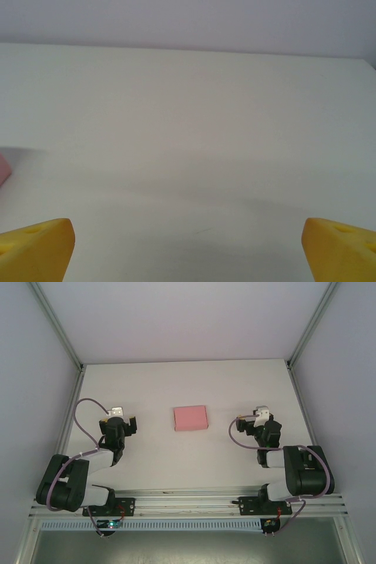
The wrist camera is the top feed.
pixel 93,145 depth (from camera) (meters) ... 0.255
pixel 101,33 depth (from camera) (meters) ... 0.484
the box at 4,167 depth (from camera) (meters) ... 0.221
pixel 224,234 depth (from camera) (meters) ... 0.181
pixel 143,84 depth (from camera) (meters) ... 0.354
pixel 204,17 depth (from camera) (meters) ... 0.435
